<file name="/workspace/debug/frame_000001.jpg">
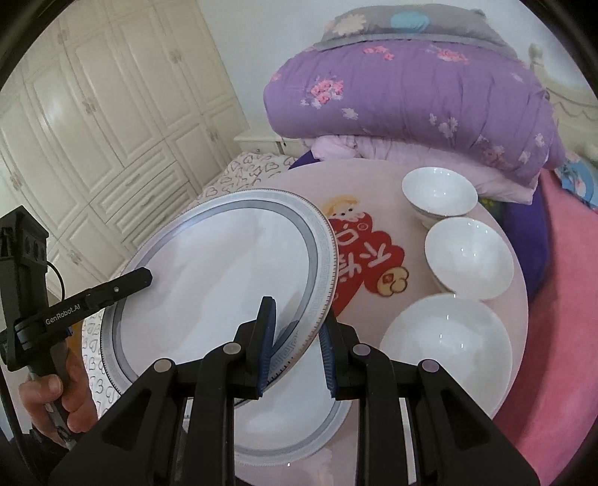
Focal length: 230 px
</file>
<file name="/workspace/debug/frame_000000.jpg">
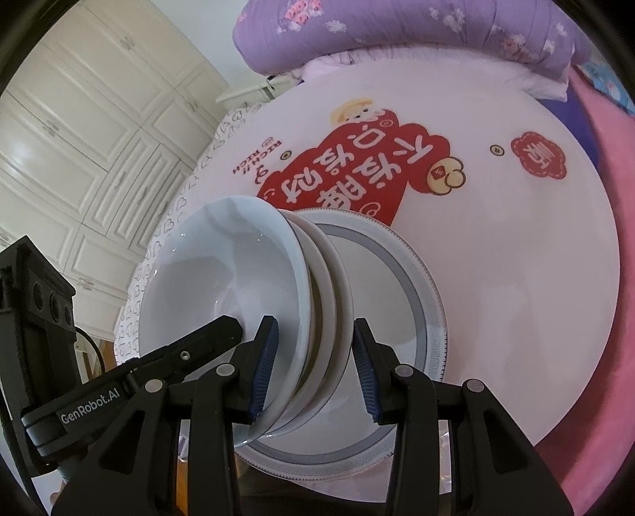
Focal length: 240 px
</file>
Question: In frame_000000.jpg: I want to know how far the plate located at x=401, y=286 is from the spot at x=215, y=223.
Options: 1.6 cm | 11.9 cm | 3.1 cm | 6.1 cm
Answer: 11.9 cm

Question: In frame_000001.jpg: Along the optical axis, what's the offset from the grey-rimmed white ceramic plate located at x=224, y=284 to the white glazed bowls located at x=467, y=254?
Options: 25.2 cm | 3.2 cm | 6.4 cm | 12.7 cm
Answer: 6.4 cm

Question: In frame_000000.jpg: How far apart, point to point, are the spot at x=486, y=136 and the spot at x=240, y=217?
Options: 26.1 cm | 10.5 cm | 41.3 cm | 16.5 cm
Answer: 26.1 cm

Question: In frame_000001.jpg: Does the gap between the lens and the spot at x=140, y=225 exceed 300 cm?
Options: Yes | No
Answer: No

